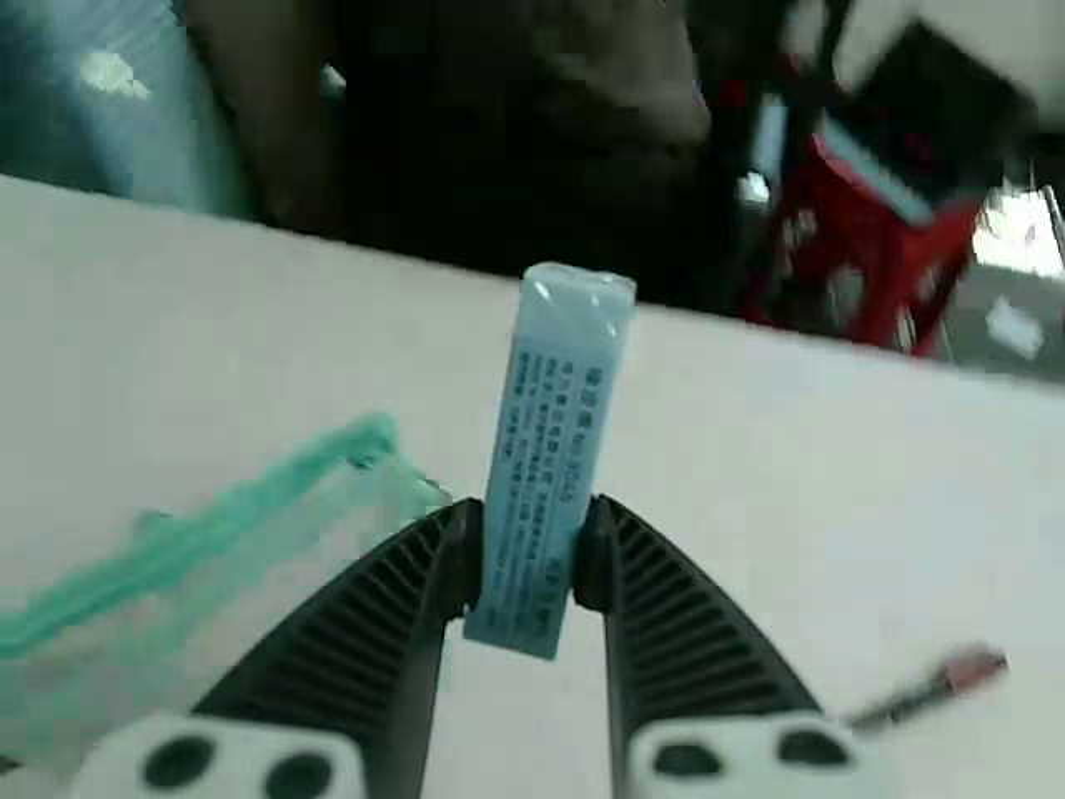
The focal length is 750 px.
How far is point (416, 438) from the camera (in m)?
0.473
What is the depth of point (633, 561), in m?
0.116
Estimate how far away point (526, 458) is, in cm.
13.0
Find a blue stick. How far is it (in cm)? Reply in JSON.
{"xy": [564, 400], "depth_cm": 12.8}
